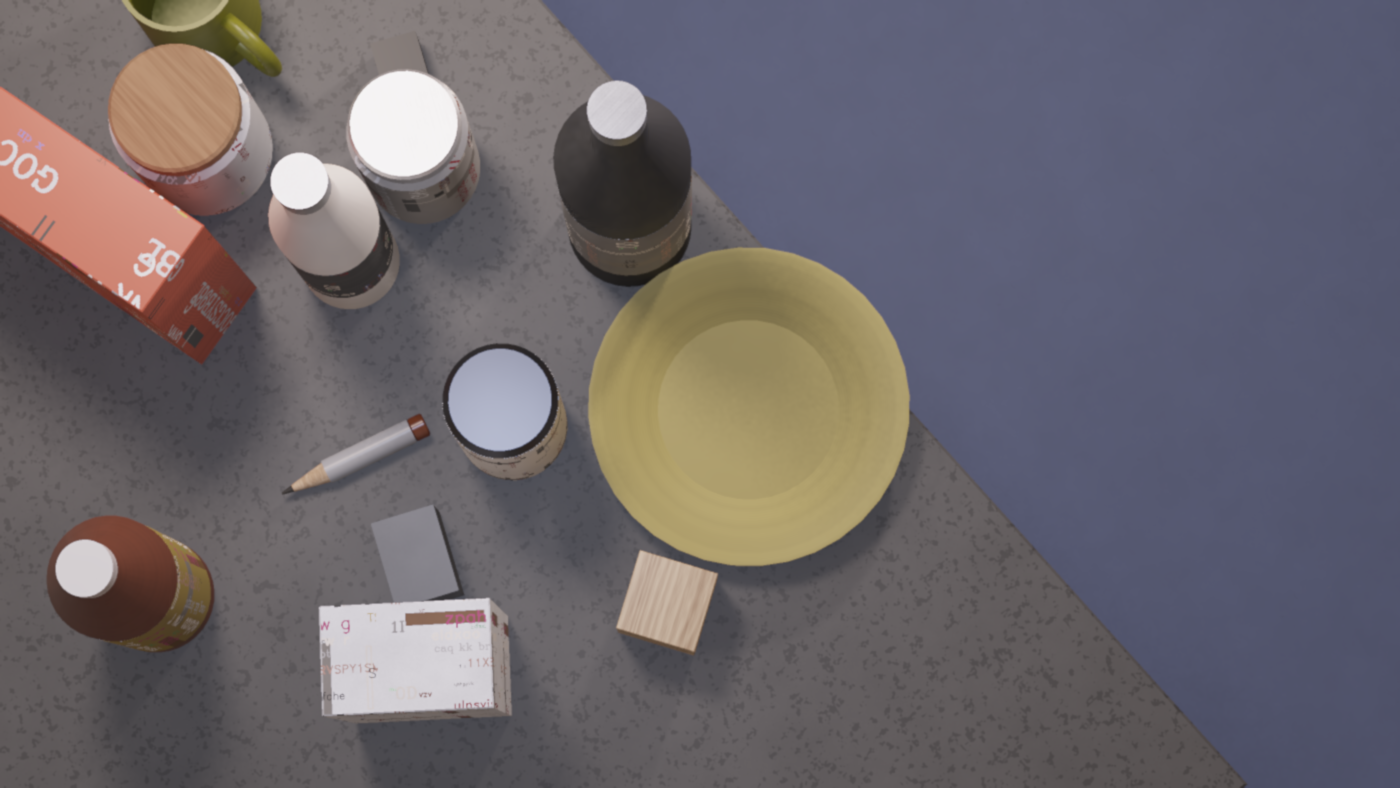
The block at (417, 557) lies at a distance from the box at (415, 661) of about 0.13 m.
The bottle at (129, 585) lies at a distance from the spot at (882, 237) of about 1.11 m.
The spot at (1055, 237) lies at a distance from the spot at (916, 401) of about 0.19 m.
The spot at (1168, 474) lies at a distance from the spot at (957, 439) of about 0.19 m.
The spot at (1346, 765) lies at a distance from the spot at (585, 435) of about 1.00 m.
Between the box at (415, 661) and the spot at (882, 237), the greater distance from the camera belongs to the spot at (882, 237).
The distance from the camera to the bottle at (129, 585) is 1.55 m.
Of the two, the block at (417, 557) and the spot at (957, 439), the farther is the spot at (957, 439).
